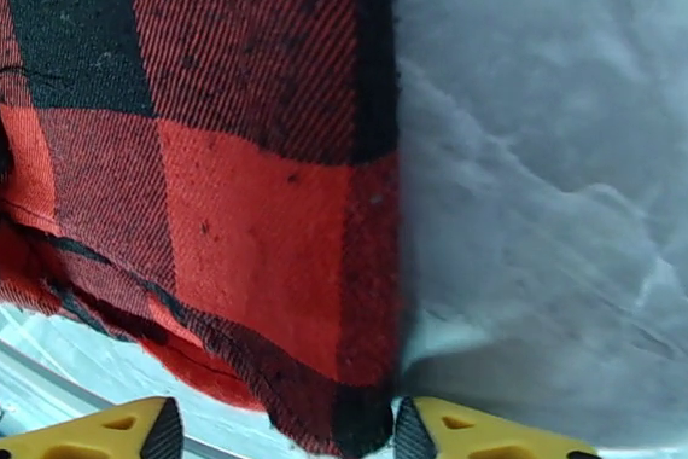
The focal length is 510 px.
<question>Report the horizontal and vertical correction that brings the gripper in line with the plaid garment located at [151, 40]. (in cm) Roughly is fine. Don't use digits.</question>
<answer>Left: two centimetres and up: seven centimetres.</answer>
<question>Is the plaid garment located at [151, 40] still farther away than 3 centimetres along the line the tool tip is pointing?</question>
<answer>Nope.</answer>
